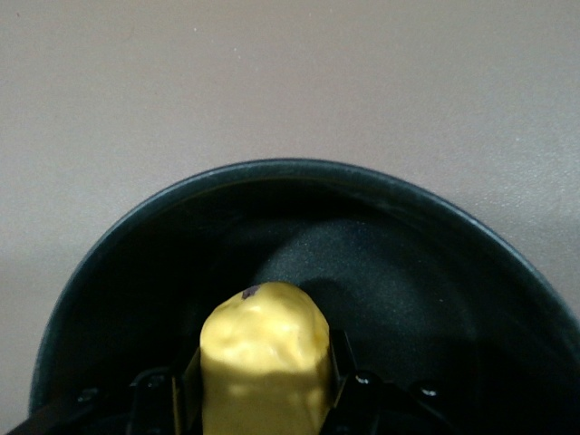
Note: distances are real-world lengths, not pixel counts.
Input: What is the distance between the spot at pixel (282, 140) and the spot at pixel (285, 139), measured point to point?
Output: approx. 2 millimetres
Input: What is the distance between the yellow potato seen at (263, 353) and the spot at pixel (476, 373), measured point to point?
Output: approx. 95 millimetres
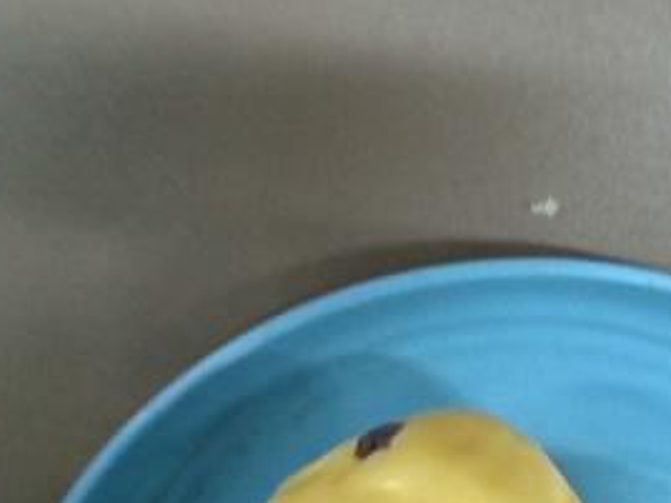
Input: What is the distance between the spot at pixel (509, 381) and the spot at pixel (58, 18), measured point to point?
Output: approx. 108 millimetres
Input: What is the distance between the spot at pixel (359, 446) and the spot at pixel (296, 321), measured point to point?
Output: approx. 35 millimetres
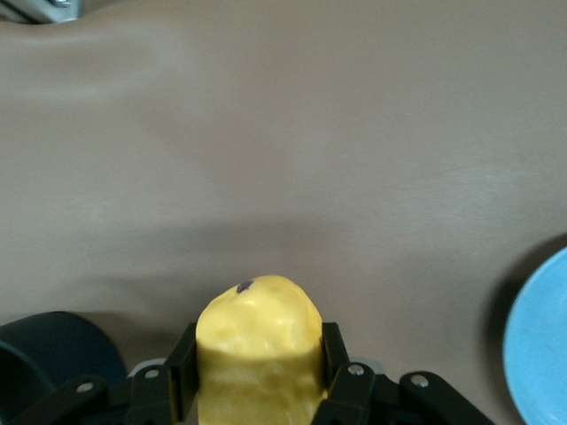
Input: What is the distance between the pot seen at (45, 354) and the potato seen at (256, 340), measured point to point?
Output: approx. 239 millimetres
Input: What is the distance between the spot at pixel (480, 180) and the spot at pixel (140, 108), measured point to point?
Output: approx. 317 millimetres
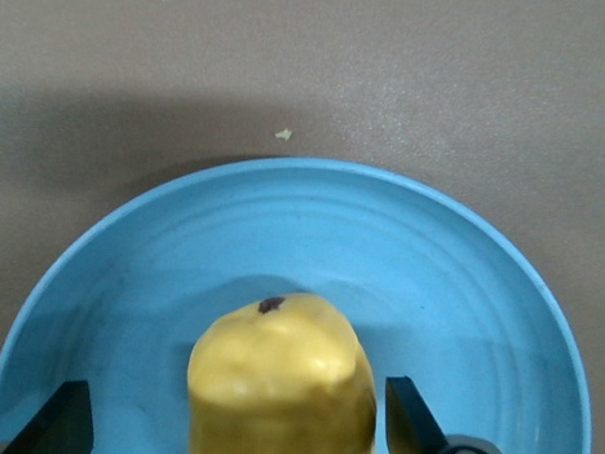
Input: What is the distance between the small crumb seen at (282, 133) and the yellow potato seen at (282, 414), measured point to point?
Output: approx. 87 millimetres
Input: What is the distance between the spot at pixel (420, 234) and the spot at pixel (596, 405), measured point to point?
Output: approx. 99 millimetres
